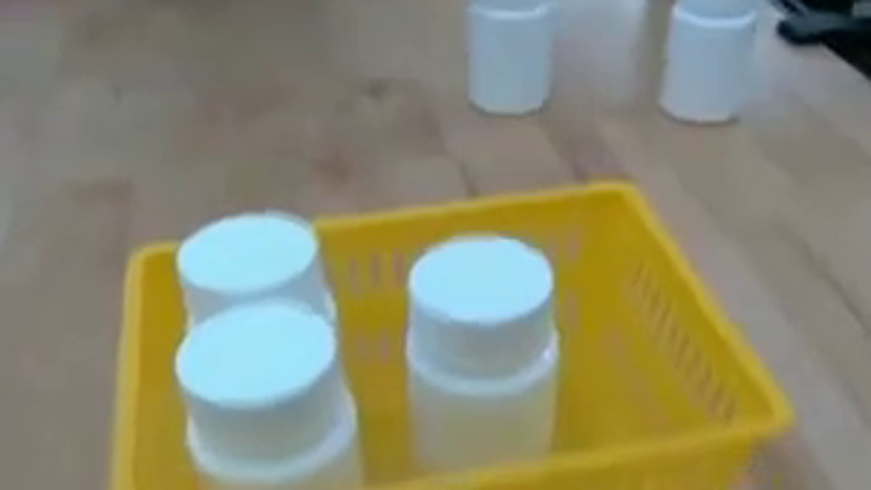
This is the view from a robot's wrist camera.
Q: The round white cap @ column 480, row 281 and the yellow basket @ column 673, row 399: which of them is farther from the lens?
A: The yellow basket is farther.
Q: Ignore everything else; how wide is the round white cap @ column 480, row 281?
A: 1.3 in or so.
